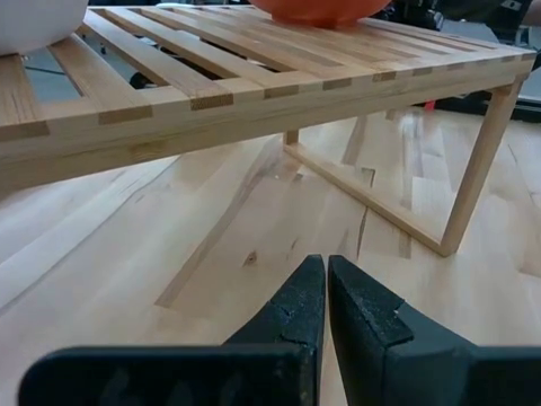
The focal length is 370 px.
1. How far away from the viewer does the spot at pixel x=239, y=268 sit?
about 0.306 metres
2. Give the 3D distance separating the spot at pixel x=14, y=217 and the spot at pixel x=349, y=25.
about 0.340 metres
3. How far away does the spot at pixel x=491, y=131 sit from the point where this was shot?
about 0.258 metres
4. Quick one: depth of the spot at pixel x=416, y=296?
about 0.279 metres
